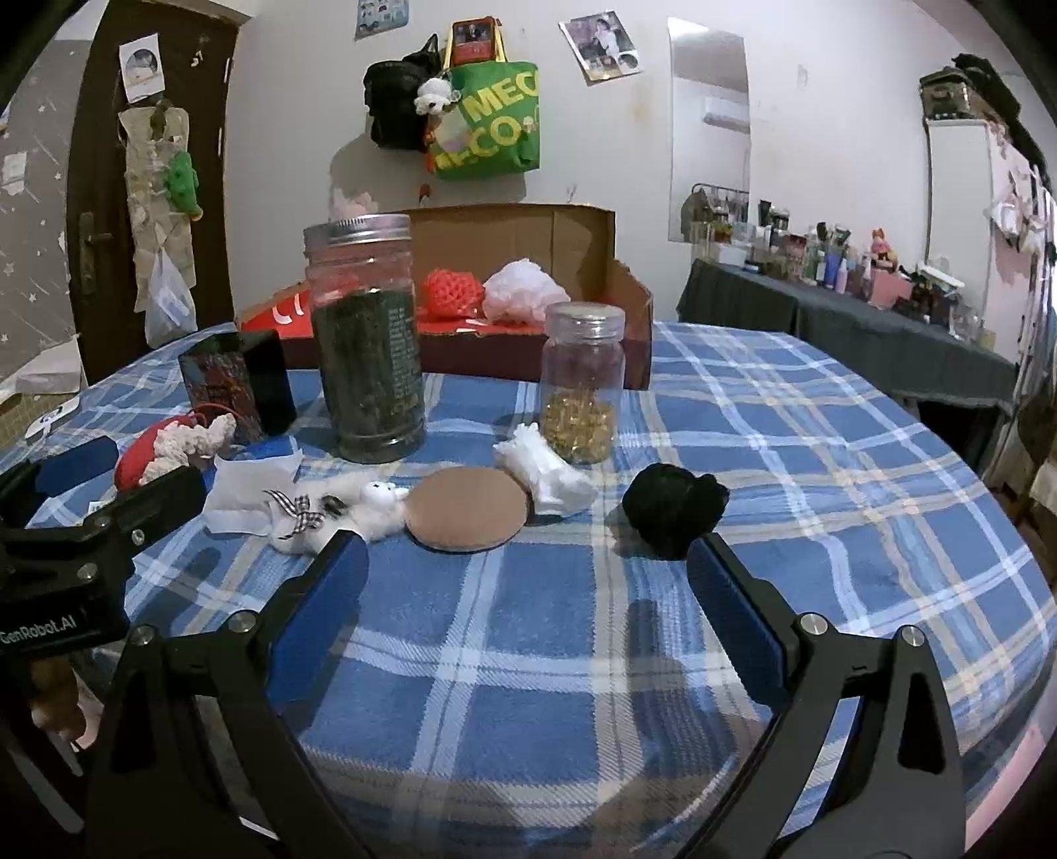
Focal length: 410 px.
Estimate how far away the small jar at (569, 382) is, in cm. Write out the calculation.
Real size ≈ 4.3 cm
Edge pixels: (540, 380), (622, 387)
Size in pixels = √((622 − 540)² + (387 − 380)²) = 82 px
Distance from the camera = focal length × real size ÷ size in pixels = 410 × 4.3 ÷ 82 = 21.5 cm
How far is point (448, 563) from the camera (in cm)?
15.1
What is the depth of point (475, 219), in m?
0.48
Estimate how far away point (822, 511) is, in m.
0.17
